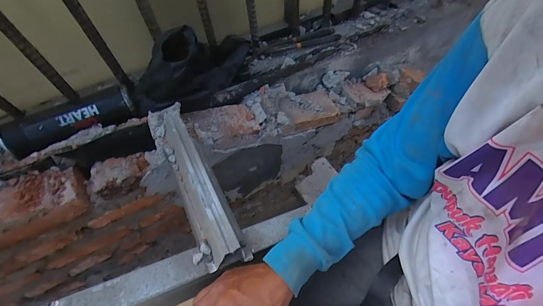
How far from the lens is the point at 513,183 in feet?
0.82

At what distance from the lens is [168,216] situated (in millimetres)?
661

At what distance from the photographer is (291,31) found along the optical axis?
75.9cm

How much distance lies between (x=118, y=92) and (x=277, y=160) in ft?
1.26

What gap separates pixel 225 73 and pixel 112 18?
26.3 cm

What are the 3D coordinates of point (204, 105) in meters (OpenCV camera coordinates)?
(-0.144, -0.101, 0.583)

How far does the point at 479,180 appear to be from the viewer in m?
0.28

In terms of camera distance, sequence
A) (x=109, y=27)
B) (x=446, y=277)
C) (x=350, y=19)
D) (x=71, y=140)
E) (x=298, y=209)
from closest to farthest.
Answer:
(x=446, y=277) < (x=298, y=209) < (x=71, y=140) < (x=109, y=27) < (x=350, y=19)

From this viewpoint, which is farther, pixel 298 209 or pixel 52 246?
pixel 52 246

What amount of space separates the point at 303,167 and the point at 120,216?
1.619ft

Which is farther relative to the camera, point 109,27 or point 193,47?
point 109,27

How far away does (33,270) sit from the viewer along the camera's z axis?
0.56m

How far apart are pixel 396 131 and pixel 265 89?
0.34m

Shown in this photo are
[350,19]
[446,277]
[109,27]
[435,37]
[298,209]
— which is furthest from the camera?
[435,37]

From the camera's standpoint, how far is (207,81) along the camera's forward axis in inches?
22.08

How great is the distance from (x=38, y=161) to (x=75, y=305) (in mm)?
314

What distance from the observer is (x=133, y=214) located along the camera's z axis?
1.939 ft

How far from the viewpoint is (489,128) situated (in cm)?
24.9

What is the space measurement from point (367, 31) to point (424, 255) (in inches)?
24.73

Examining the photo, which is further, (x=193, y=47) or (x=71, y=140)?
(x=71, y=140)

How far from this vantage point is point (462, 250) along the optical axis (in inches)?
12.16

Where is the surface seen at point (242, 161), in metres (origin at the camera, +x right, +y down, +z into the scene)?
(-0.067, 0.020, 0.623)

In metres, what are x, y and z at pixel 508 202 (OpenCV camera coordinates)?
(0.223, 0.047, 0.256)
